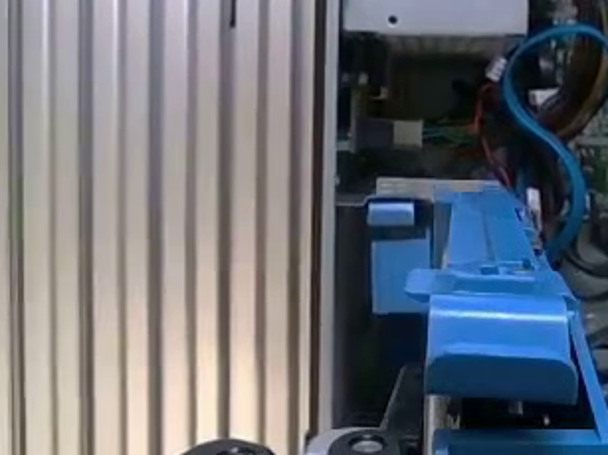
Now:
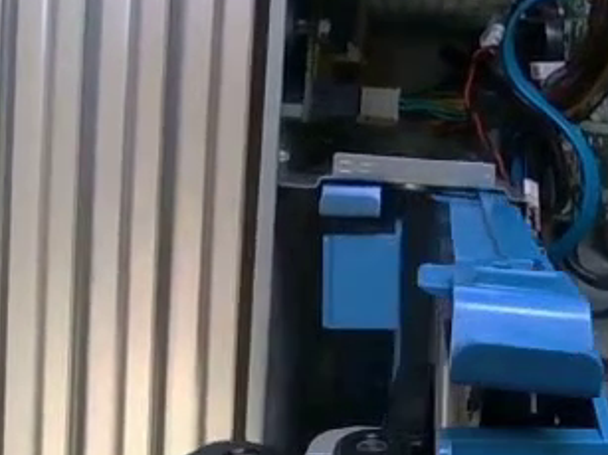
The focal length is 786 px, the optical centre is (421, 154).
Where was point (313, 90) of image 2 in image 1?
[357, 127]
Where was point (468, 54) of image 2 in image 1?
[475, 88]
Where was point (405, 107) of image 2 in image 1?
[427, 135]
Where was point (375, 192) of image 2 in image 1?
[409, 207]
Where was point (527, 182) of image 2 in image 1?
[530, 190]
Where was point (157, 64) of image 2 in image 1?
[212, 101]
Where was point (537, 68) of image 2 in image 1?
[535, 95]
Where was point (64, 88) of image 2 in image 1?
[134, 124]
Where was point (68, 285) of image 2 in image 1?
[144, 292]
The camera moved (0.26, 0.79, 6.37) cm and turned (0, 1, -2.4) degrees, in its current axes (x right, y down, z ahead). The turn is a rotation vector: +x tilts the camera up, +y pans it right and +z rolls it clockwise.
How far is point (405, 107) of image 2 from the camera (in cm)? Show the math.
Same point in image 1: (427, 135)
Lens distortion: small
Without the rotation = (427, 135) rotated by (0, -1, 2.4) degrees = (414, 135)
Shift in y = 135 - 107 = 28 px
Pixels from centre = 135 - 154 = -19 px
Depth = (focal length * move down - pixels from centre * move ahead) / shift = (786 * 0.79 - (-19) * 6.37) / 28 = (620.94 - (-121.03)) / 28 = 741.97 / 28 = 26.5 cm
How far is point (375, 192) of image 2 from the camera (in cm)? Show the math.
Same point in image 1: (409, 207)
Lens distortion: small
Without the rotation = (409, 207) rotated by (0, -1, 2.4) degrees = (393, 206)
Shift in x = 393 - 375 = 18 px
Pixels from centre = 393 - 421 = -28 px
Depth = (focal length * move right - pixels from centre * move ahead) / shift = (786 * 0.26 - (-28) * 6.37) / 18 = (204.36 - (-178.36)) / 18 = 382.72 / 18 = 21.3 cm
